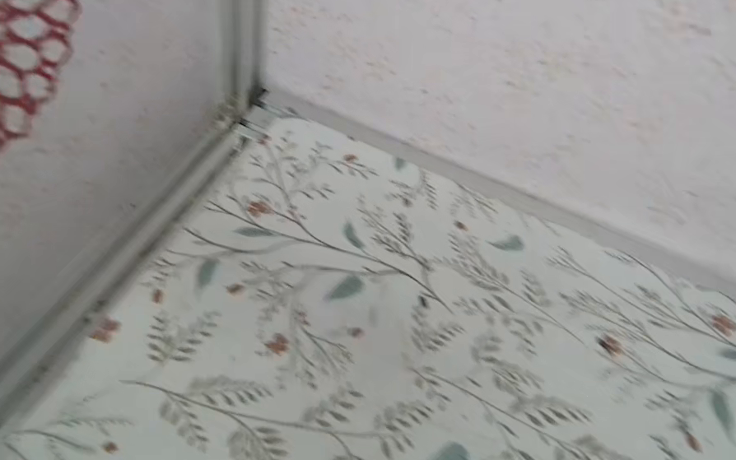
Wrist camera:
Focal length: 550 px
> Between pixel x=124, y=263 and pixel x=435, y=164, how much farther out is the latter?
By about 8.7 centimeters.
